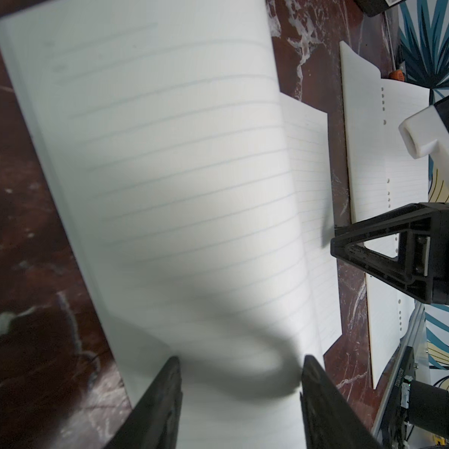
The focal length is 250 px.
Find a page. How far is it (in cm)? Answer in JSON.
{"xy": [305, 120], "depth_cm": 22.1}
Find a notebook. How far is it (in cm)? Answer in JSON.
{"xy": [388, 176], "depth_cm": 40.4}
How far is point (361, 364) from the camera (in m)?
0.310
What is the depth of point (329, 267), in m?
0.245
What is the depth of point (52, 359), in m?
0.087
